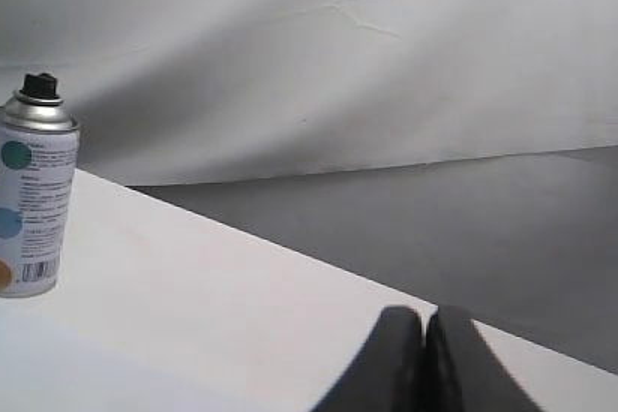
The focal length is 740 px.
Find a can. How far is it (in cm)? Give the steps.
Position in the image: (23, 200)
Edges: (11, 298), (40, 73)
Size in pixels = sqrt((40 - 11)^2 + (298 - 73)^2) = 227 px
Physical size: about 16.4 cm
Distance = focal length * physical size / size in pixels = 740 * 16.4 / 227 = 53.5 cm
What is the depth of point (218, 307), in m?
0.609
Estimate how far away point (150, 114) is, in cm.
107.1
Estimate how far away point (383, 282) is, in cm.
105.4
